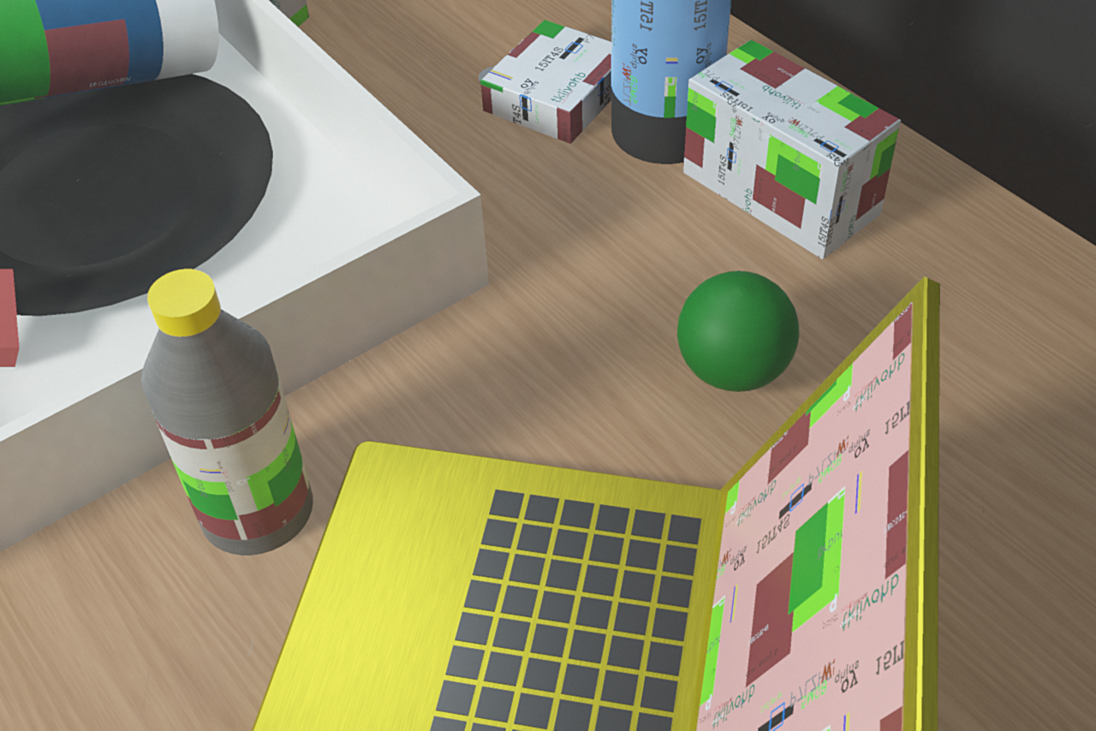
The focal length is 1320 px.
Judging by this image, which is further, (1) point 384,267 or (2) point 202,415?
(1) point 384,267

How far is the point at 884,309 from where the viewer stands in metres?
0.802

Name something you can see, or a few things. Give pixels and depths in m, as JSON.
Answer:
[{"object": "bottle", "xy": [224, 418], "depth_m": 0.617}, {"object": "box", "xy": [789, 146], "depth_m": 0.796}]

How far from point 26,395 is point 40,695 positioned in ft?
0.654

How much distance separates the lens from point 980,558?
2.246 ft

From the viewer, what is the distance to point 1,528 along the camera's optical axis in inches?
27.49

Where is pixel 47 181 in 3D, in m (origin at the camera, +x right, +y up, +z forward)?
(-0.340, 0.125, 0.896)

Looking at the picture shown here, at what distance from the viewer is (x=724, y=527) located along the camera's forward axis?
2.216 feet

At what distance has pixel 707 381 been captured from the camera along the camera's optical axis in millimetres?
740

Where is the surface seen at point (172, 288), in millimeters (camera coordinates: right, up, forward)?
(-170, 35, 596)

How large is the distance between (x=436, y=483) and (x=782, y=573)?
0.694ft

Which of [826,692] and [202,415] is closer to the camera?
[826,692]

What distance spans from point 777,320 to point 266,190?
37.0cm

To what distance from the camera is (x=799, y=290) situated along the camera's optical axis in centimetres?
81.5

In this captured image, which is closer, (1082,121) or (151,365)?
(151,365)

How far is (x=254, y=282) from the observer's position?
83.1 cm

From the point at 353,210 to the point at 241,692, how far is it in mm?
346

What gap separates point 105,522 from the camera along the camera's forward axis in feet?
2.356
